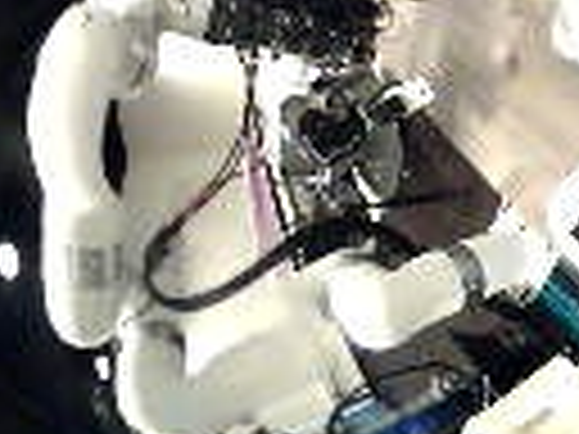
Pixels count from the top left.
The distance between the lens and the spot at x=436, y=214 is 2.003 m.
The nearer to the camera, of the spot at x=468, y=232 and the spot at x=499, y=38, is the spot at x=499, y=38.
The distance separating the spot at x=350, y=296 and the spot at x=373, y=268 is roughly 0.048 m.
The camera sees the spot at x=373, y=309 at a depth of 0.424 m.
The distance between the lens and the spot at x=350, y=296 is 0.450 m.
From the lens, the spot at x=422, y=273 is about 0.448 m away.
